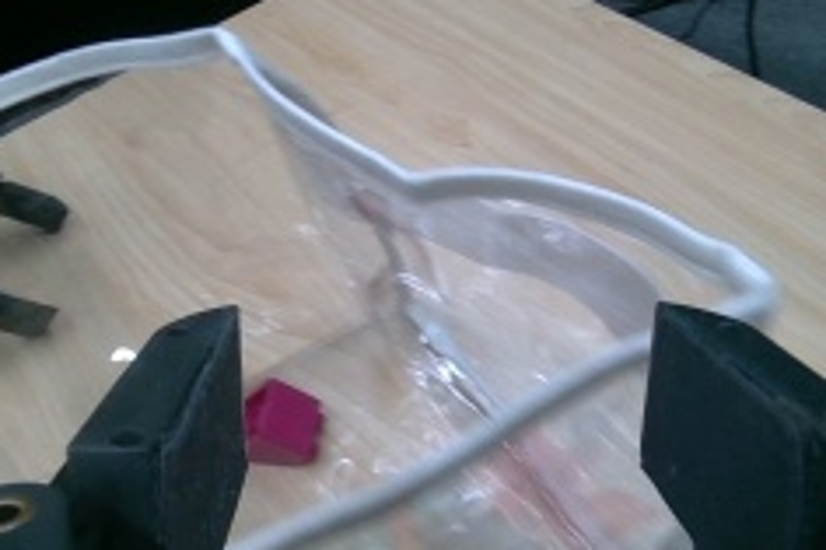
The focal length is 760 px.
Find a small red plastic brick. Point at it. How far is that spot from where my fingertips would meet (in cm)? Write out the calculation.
Where the fingertips would meet: at (440, 349), depth: about 11.2 cm
Small red plastic brick: at (285, 418), depth: about 35.8 cm
Ahead = object depth - fingertip depth = 35.8 - 11.2 = 24.6 cm
Right of the fingertips: about -5.4 cm
Down from the fingertips: about 4.7 cm
Total distance = sqrt(ahead^2 + right^2 + down^2) = sqrt(24.6^2 + (-5.4)^2 + 4.7^2) = 25.6 cm
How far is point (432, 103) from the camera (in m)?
0.53
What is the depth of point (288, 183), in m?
0.49
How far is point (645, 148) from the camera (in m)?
0.48
